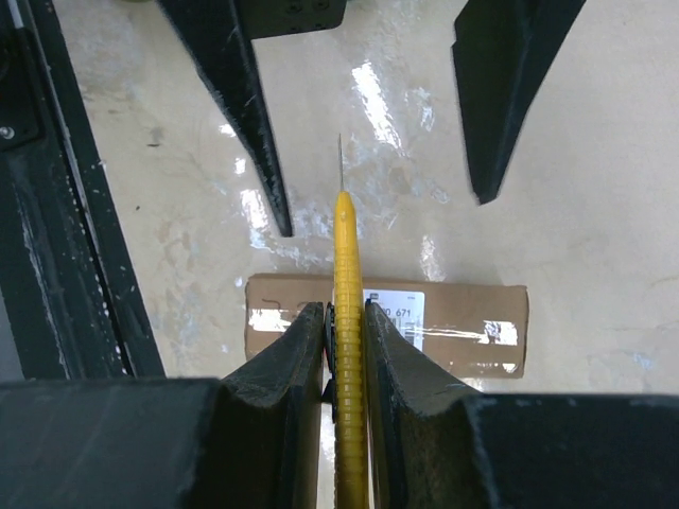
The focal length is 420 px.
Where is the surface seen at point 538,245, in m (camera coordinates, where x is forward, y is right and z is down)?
(0.399, 0.183, -0.015)

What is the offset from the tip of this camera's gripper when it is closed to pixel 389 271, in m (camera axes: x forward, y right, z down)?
(0.264, 0.043, -0.007)

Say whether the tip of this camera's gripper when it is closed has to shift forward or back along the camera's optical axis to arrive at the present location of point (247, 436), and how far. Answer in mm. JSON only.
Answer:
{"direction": "back", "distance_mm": 103}

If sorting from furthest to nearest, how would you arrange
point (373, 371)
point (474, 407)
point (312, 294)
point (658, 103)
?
point (658, 103) > point (312, 294) > point (373, 371) > point (474, 407)

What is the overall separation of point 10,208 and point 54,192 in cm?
5.3

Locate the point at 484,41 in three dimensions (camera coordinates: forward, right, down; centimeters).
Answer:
(14.5, 4.8, -7.7)

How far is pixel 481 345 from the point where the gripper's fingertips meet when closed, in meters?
0.220

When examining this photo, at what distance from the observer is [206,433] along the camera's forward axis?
3.4 cm

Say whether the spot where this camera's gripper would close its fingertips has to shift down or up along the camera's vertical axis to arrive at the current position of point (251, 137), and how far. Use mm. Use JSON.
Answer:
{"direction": "up", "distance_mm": 57}

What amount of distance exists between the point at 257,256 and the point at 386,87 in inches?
8.51

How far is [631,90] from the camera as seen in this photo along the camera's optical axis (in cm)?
39.4

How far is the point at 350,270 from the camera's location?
0.443ft

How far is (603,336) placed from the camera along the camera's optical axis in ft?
1.277

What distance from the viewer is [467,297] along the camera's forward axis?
33.7 centimetres

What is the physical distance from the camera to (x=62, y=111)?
461mm

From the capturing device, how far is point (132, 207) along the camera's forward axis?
448mm

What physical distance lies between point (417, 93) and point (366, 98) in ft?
0.168

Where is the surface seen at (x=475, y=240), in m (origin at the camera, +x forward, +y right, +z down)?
(0.406, 0.124, -0.020)

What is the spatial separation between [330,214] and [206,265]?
0.463 ft

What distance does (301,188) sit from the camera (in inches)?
16.82

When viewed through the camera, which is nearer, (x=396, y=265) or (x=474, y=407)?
(x=474, y=407)

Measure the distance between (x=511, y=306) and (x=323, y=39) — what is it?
0.324m

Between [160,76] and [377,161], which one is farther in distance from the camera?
[160,76]

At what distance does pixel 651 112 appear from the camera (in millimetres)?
391

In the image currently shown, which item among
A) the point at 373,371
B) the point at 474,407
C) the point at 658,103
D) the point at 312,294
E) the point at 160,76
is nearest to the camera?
the point at 474,407

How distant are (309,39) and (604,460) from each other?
474 mm
